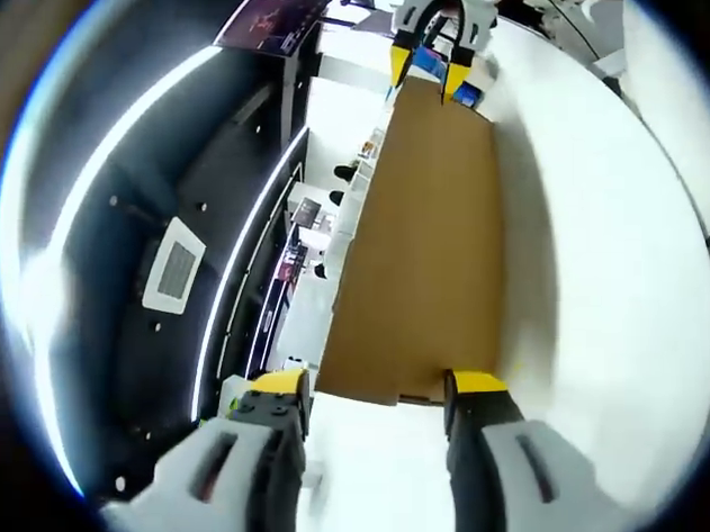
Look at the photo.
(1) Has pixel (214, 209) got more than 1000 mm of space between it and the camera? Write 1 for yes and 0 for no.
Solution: 1
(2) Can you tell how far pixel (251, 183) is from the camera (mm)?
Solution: Approximately 3754 mm.
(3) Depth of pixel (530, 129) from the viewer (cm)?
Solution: 14.6 cm from the camera.
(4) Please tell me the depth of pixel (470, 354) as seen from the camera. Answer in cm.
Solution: Roughly 12.8 cm from the viewpoint.
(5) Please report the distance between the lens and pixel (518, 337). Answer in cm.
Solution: It's about 12.2 cm away.
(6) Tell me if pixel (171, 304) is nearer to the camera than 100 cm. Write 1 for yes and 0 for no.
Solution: 0
